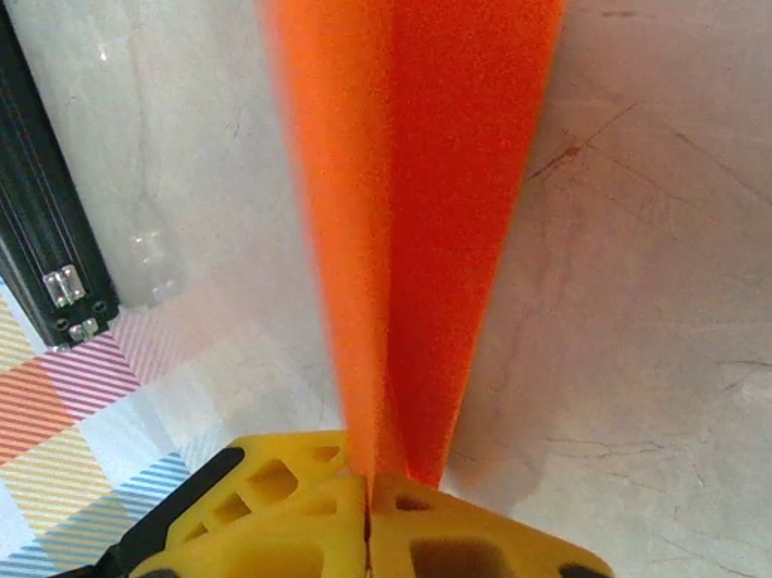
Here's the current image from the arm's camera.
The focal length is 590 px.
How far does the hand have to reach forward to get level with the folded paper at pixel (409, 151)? roughly 2.0 in
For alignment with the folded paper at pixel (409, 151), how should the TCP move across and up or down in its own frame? right: 0.3 in; up: 1.8 in
